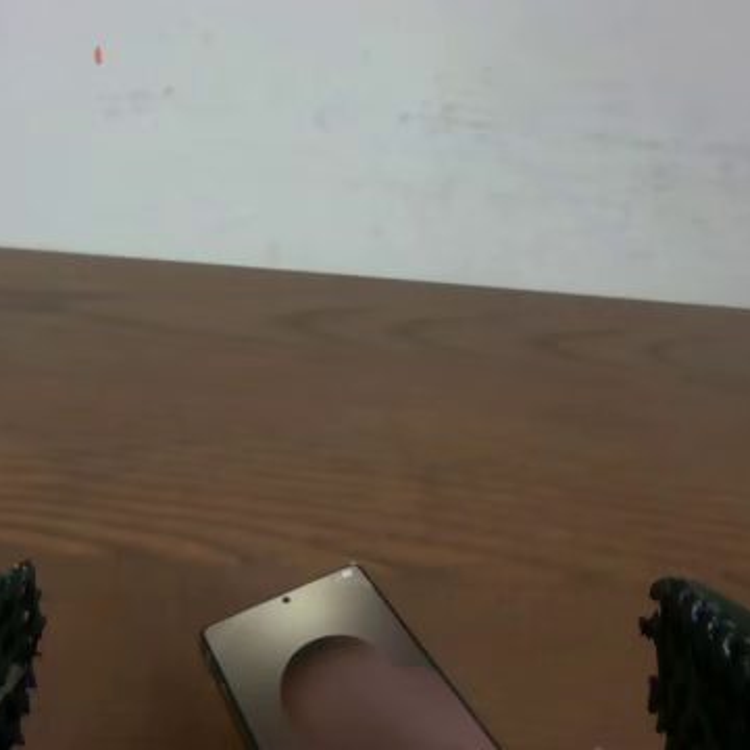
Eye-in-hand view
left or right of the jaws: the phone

To grasp the phone, the jaws have to slide left.

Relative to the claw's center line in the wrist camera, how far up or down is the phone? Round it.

The up/down move of the end effector in its own frame that lines it up with the phone is 0.15 m down.

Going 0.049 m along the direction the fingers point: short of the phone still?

Yep.

